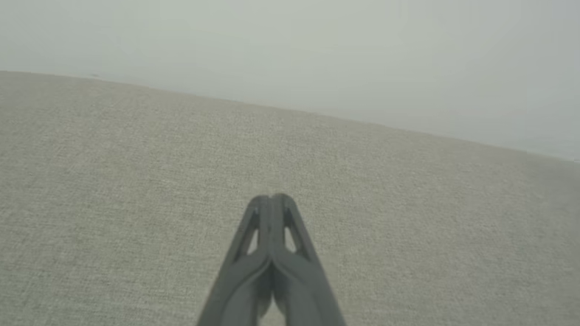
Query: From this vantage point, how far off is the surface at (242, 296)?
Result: 7.1 centimeters from the camera.
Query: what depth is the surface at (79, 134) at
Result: 32.1 centimeters from the camera.
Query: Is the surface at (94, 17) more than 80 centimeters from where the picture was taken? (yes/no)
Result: no
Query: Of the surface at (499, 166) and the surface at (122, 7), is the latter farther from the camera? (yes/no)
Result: yes
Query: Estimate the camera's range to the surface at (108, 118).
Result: It's 35.5 centimeters away.
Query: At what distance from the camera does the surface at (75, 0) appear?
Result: It's 54.6 centimeters away.
